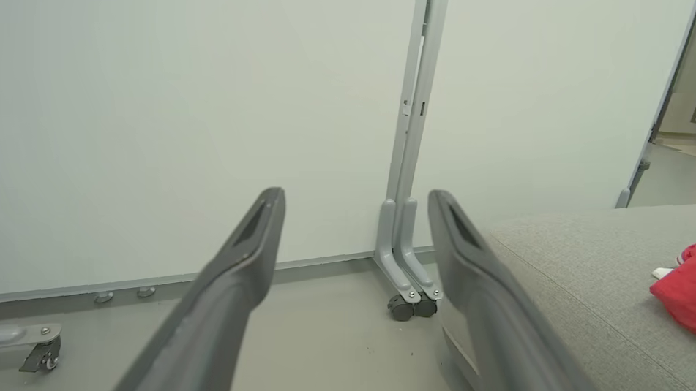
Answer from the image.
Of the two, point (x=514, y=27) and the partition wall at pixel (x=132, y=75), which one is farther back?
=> point (x=514, y=27)
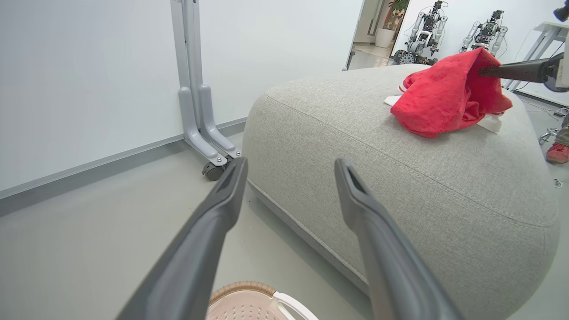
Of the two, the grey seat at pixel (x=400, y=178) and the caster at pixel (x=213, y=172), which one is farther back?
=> the caster
